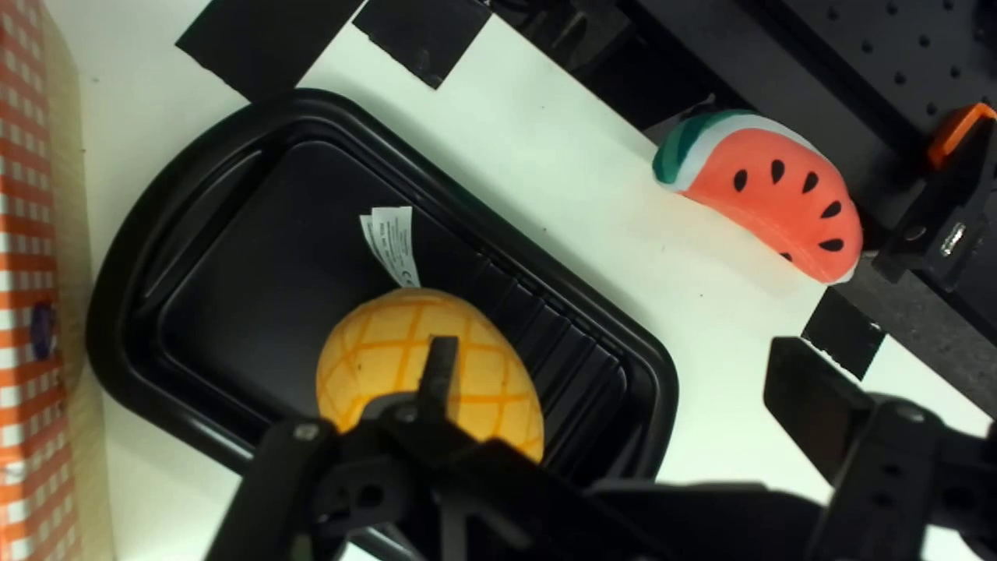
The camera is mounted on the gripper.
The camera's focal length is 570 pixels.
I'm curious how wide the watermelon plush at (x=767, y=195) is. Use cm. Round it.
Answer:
It's about 5 cm across.
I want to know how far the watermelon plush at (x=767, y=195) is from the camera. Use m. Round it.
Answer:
Maybe 0.27 m.
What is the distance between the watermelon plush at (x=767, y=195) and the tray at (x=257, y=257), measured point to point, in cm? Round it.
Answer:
It comes to 24 cm.
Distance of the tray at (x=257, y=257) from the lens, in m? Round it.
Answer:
The depth is 0.26 m.
